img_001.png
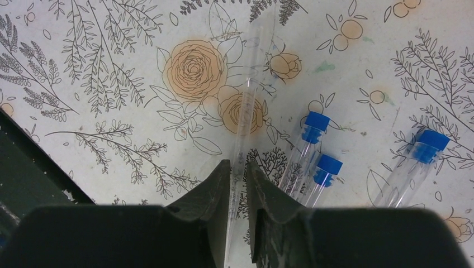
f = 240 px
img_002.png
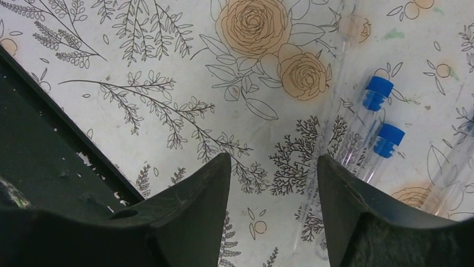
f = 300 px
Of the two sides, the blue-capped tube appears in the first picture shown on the right.
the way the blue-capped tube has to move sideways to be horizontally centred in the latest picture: left.
